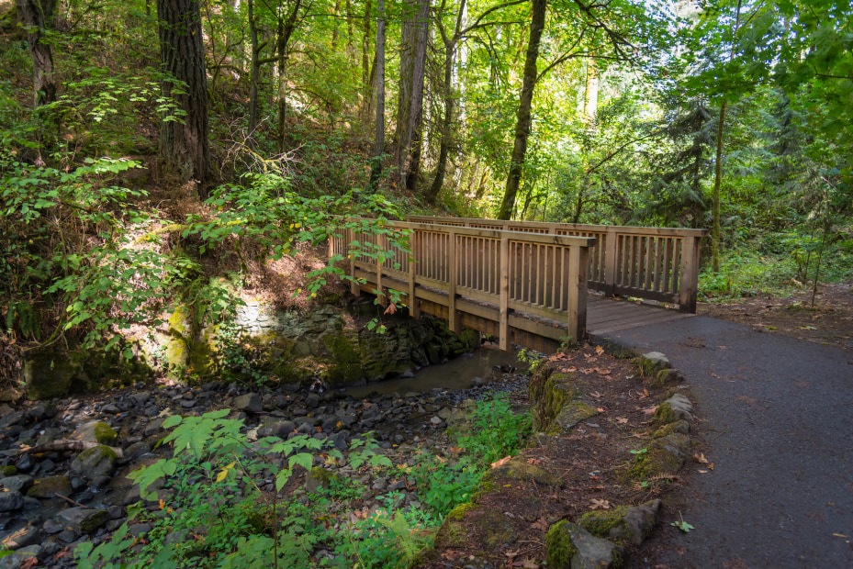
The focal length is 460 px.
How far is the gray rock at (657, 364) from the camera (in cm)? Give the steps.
Edge pixels: (639, 368), (667, 357)
Real size ≈ 29.3 cm
Size in the image = √((667 − 639)² + (368 − 357)²) = 30 px
Depth = focal length × real size ÷ size in the image = 460 × 29.3 ÷ 30 = 449.3 cm
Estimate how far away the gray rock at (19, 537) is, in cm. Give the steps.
Edge pixels: (1, 545), (39, 532)
Real size ≈ 36.8 cm
Size in the image = √((39 − 1)² + (545 − 532)²) = 40 px
Depth = focal length × real size ÷ size in the image = 460 × 36.8 ÷ 40 = 423.2 cm
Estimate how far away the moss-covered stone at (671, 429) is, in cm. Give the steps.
Edge pixels: (653, 433), (690, 430)
Real size ≈ 27.0 cm
Size in the image = √((690 − 653)² + (433 − 430)²) = 37 px
Depth = focal length × real size ÷ size in the image = 460 × 27.0 ÷ 37 = 335.7 cm
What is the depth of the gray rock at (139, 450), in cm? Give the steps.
Edge pixels: (124, 457), (148, 443)
Real size ≈ 37.2 cm
Size in the image = √((148 − 124)² + (457 − 443)²) = 28 px
Depth = focal length × real size ÷ size in the image = 460 × 37.2 ÷ 28 = 611.1 cm
